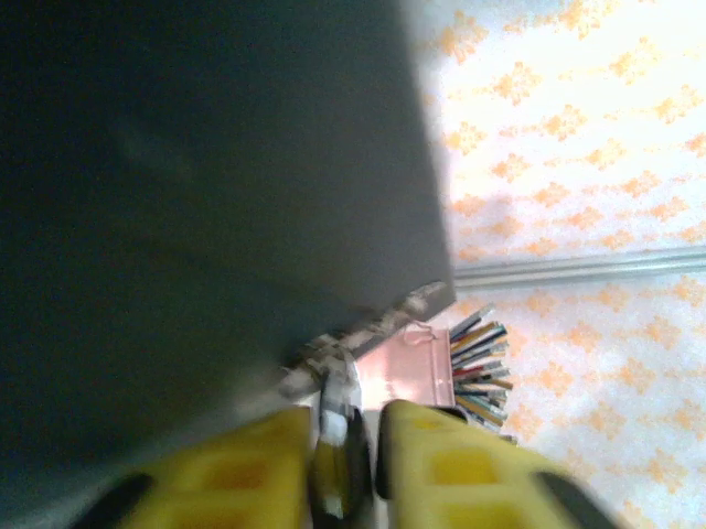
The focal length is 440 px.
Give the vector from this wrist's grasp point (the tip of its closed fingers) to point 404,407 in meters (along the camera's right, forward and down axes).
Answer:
(0.010, -0.007, -0.006)

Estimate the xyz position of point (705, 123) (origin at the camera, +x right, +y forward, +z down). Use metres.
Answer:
(0.449, 0.540, -0.178)

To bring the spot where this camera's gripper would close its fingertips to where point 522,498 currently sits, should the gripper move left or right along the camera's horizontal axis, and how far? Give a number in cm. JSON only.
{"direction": "right", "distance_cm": 2.2}

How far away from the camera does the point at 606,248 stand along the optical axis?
0.777 meters

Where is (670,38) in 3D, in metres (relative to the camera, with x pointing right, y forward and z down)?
(0.336, 0.449, -0.237)

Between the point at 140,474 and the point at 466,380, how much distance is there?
1.420 ft

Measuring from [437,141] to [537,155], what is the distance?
14.4 cm

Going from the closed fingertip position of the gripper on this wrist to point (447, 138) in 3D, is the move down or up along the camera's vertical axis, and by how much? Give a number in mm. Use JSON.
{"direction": "up", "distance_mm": 204}

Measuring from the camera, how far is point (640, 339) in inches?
28.95

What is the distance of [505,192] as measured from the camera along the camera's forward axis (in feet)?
2.176

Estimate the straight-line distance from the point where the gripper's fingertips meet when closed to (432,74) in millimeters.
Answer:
484

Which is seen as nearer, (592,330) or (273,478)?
(273,478)

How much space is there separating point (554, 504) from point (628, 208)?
76.3cm

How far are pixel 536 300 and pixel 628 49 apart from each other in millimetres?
466

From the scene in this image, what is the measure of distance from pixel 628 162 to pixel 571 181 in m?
0.073

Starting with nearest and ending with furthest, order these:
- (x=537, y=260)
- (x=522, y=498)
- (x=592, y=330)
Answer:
(x=522, y=498) < (x=592, y=330) < (x=537, y=260)

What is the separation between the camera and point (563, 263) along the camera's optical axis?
806mm

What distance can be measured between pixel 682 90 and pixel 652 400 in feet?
1.542

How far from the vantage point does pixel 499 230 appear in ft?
2.454

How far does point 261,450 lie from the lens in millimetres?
72

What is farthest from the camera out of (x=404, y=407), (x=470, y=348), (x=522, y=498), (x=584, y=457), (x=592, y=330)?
(x=592, y=330)

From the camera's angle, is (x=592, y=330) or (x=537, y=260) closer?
(x=592, y=330)

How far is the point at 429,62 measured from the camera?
1.576ft

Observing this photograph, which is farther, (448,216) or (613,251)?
(613,251)

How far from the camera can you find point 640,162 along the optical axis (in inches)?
23.57

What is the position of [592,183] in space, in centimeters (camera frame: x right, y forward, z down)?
(36.3, 63.7, -12.2)

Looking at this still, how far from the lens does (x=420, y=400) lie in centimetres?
47.7
